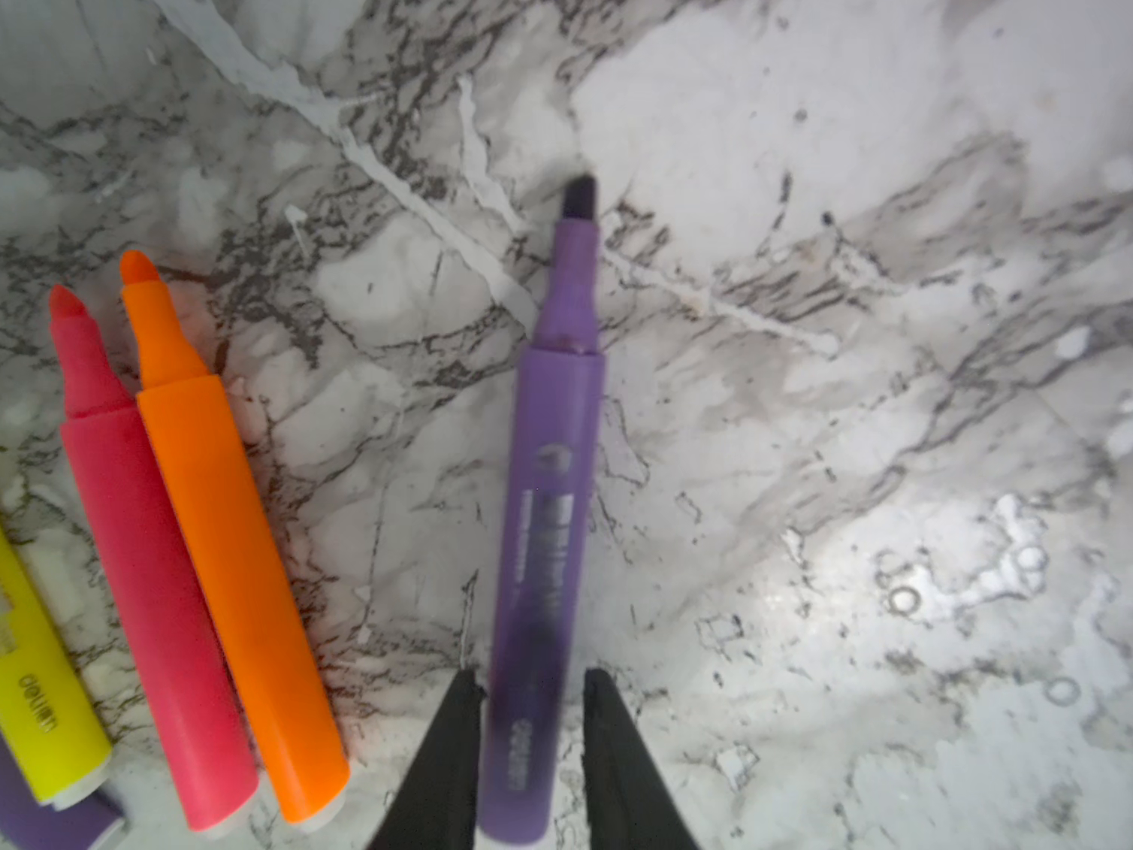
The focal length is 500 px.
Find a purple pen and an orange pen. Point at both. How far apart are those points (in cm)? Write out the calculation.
Purple pen: at (560, 366), depth: about 8.4 cm
Orange pen: at (200, 453), depth: about 10.2 cm
Gap across the image: about 7.3 cm
Depth gap = 10.2 - 8.4 = 1.8 cm
Distance = sqrt(gap across the image^2 + depth gap^2) = sqrt(7.3^2 + 1.8^2) = 7.5 cm
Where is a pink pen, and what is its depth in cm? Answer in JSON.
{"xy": [104, 434], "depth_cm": 10.7}
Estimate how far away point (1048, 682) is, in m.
0.091
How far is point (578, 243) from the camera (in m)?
0.085
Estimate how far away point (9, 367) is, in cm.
12.2
